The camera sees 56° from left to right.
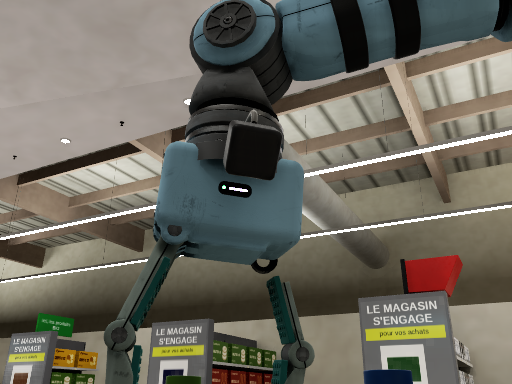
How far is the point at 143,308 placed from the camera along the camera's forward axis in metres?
0.242

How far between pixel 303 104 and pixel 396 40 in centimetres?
1146.4

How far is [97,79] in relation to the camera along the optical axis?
14.398 feet

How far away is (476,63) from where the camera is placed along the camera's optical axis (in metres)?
10.619

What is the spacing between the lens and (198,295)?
18.818 meters

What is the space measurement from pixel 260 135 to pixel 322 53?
11.2cm

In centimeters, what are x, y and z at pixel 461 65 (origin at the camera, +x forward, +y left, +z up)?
(1006.2, -433.3, 266.7)

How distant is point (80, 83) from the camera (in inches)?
175.06

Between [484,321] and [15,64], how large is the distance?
21.760 feet

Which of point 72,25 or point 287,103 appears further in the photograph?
point 287,103

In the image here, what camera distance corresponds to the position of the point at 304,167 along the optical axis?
9880 millimetres

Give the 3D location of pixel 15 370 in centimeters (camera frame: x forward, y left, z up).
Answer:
(766.3, 386.2, -286.6)

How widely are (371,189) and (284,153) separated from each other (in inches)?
341.68

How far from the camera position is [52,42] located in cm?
393.3

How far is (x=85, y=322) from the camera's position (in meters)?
21.118

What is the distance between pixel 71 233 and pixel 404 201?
13834 millimetres

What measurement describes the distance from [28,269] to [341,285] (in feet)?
54.233

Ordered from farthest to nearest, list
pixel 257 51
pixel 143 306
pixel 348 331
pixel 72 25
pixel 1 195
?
pixel 1 195 → pixel 348 331 → pixel 72 25 → pixel 257 51 → pixel 143 306

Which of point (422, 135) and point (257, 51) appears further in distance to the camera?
point (422, 135)

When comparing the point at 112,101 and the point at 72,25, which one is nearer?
the point at 72,25

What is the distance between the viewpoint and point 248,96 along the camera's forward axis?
0.945 feet

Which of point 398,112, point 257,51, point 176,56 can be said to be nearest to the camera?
point 257,51

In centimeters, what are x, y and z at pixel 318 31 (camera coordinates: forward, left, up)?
(29.6, -3.9, 10.0)
